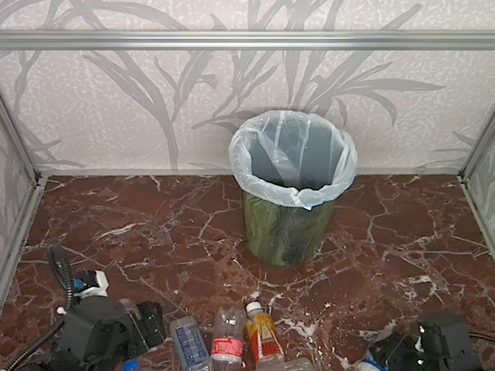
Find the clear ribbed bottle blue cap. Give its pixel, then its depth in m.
(193, 348), 0.865 m
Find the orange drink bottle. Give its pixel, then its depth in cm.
(266, 344), 86.6 cm
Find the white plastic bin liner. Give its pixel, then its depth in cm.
(302, 159), 103.9 cm
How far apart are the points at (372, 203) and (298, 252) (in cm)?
29.6
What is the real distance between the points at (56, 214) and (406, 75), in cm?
91.6
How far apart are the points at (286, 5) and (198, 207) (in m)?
0.511
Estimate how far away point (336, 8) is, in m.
0.951
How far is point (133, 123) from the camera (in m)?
1.169
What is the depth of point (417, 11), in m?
0.953
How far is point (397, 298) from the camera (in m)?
0.999
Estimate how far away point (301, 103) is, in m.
1.129
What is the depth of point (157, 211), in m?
1.165
